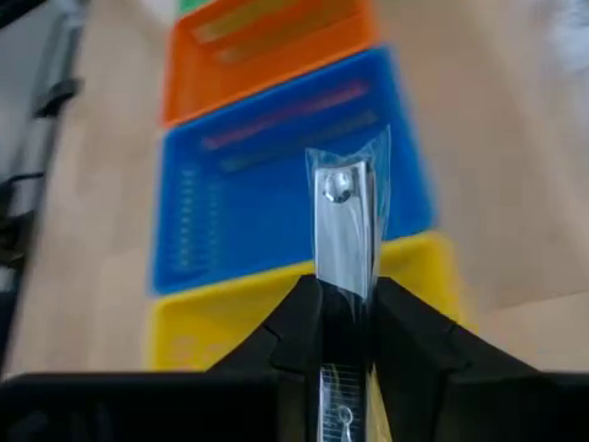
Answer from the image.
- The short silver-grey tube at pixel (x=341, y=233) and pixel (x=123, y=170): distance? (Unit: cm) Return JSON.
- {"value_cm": 30.6}
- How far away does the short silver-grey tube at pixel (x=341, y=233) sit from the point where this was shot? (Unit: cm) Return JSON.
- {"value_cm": 10.1}
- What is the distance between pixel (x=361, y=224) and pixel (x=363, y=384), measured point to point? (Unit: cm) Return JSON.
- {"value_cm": 3.9}
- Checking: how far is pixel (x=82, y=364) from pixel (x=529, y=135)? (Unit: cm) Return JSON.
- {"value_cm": 32.8}
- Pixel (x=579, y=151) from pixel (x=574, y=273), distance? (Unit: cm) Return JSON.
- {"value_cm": 6.5}
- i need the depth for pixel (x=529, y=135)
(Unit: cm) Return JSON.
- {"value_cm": 21.4}
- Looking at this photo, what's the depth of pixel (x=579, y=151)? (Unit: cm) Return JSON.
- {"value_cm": 19.9}
